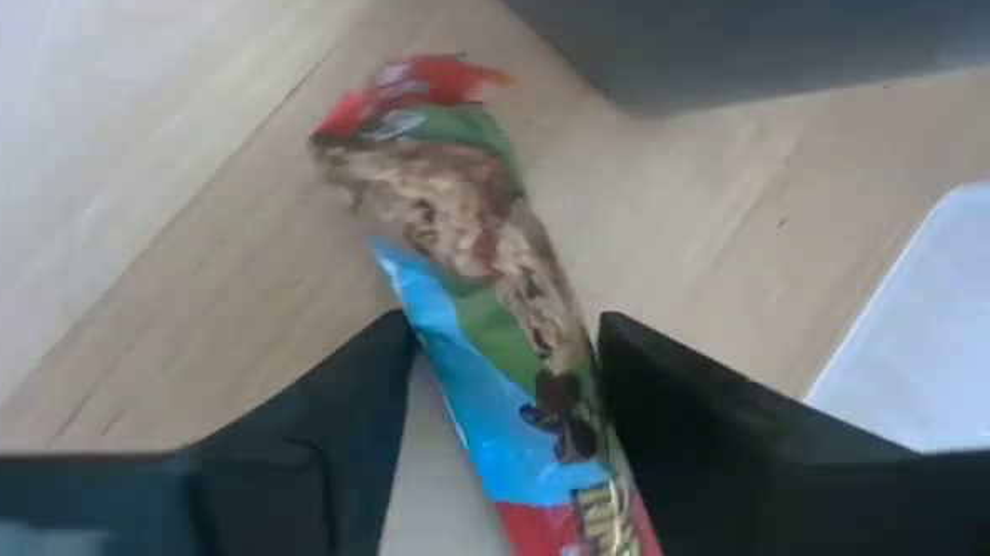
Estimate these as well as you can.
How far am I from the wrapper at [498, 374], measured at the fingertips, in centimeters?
2.0 centimeters

